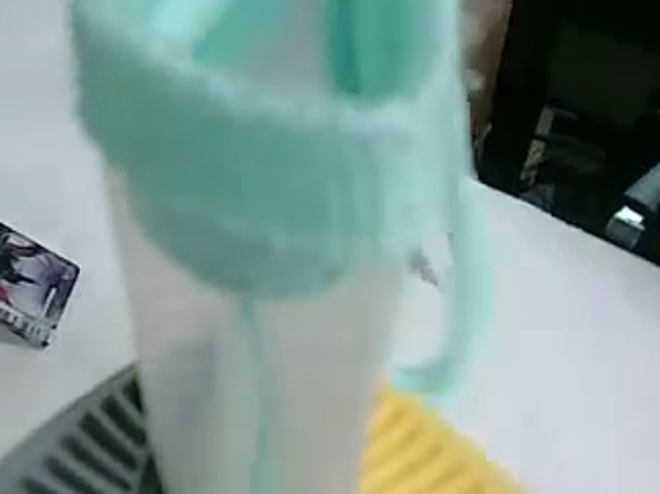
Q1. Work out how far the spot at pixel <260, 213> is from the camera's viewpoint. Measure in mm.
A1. 76 millimetres

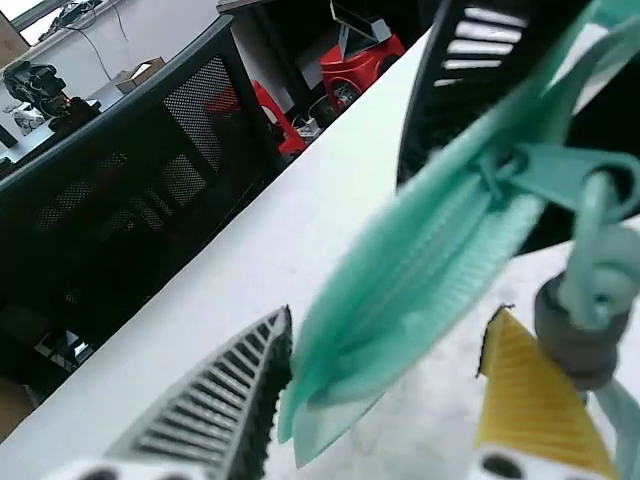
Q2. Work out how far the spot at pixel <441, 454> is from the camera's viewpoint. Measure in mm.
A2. 266 millimetres

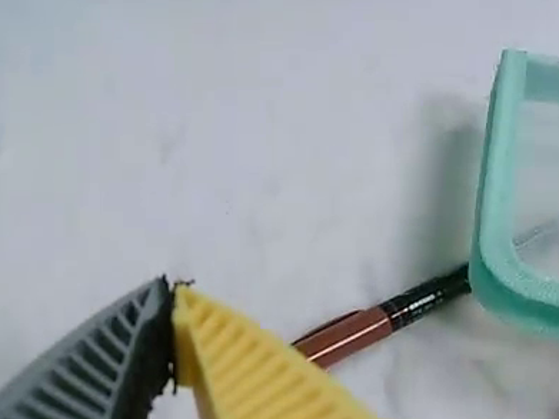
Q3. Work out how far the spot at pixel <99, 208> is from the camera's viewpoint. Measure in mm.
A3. 262 millimetres

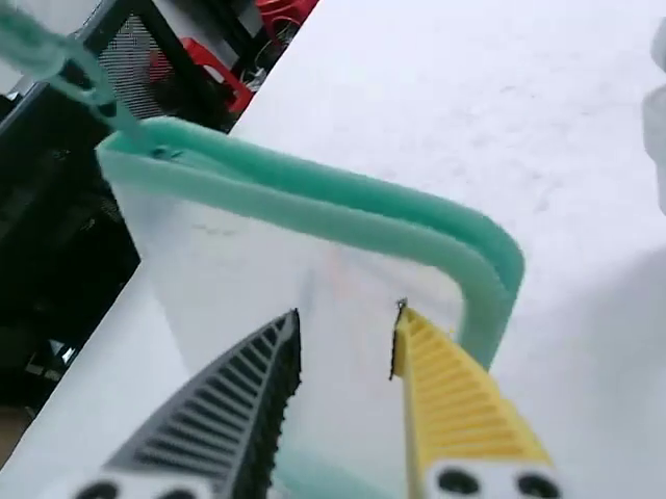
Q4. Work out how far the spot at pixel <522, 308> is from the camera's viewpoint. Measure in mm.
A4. 279 millimetres

